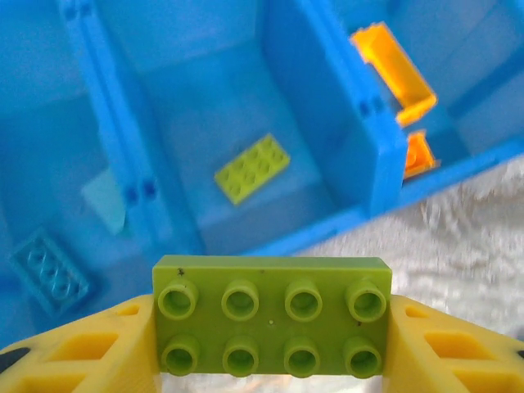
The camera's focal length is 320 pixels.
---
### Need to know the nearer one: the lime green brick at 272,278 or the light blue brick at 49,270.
The lime green brick.

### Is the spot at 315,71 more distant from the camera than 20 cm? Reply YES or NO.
YES.

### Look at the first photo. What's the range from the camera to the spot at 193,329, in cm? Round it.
8 cm.

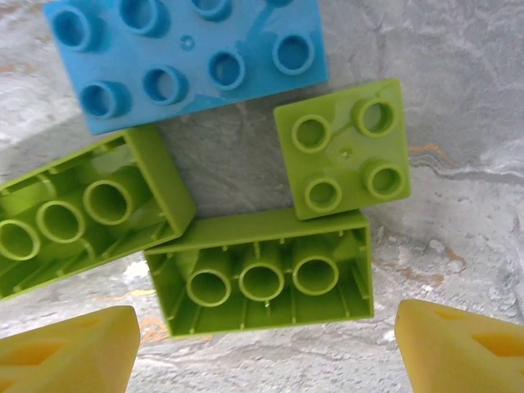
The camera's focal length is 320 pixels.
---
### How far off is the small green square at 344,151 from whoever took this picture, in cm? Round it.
8 cm.

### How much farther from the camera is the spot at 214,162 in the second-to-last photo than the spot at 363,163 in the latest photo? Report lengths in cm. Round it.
22 cm.

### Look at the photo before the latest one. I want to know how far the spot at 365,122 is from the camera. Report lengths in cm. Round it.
20 cm.

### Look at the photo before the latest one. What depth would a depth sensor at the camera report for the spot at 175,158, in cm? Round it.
30 cm.

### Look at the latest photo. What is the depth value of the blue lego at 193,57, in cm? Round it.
8 cm.

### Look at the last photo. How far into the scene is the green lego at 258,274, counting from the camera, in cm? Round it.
10 cm.

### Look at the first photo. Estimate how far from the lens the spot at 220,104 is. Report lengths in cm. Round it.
32 cm.

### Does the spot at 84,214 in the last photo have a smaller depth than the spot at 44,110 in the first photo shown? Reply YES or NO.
YES.

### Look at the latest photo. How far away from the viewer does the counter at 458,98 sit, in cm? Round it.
9 cm.

